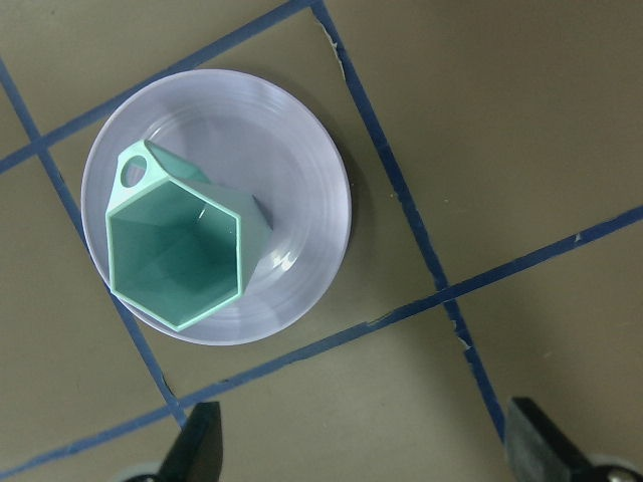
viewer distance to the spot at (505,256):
34.5 centimeters
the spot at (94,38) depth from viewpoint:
35.0 centimeters
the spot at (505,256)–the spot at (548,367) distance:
9.3 centimeters
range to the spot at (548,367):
35.5 centimeters
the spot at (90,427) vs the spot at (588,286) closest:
the spot at (588,286)
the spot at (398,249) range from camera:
35.2 centimeters
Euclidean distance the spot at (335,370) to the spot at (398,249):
11.0 centimeters
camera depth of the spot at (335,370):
37.2 centimeters
